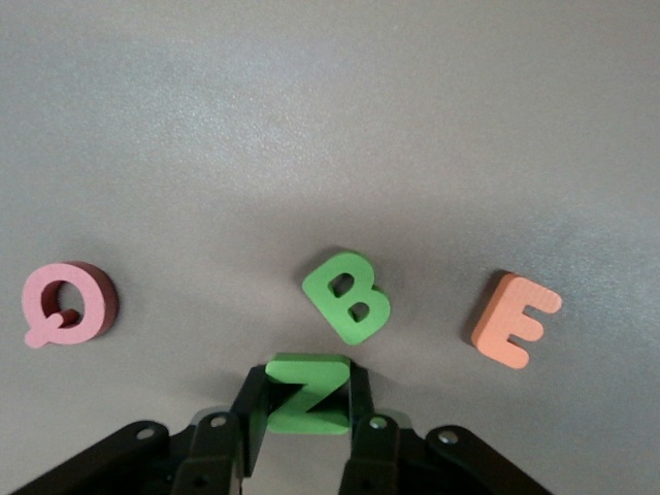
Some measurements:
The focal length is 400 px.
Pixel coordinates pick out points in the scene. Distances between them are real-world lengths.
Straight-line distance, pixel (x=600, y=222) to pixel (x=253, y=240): 0.13 m.
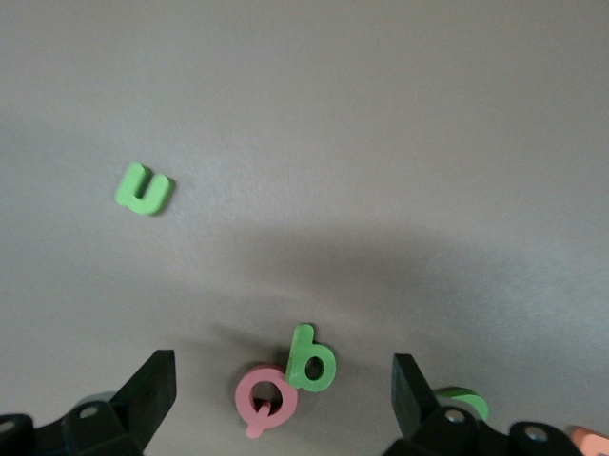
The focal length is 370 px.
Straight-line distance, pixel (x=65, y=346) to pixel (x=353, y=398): 0.16 m.
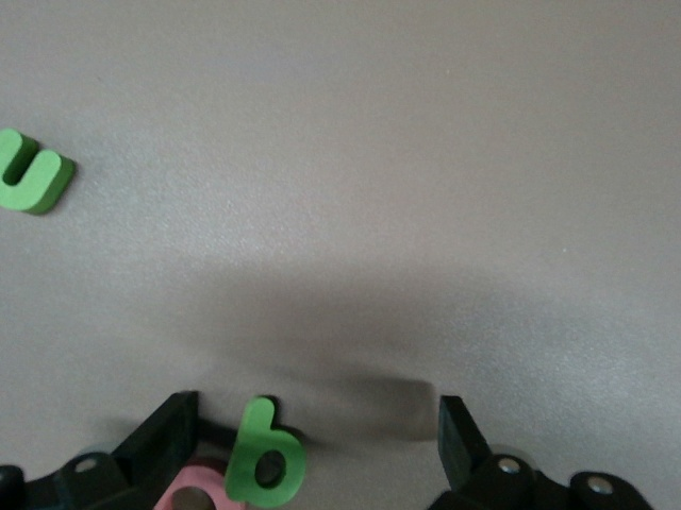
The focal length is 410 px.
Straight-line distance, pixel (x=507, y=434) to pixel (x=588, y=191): 0.10 m.
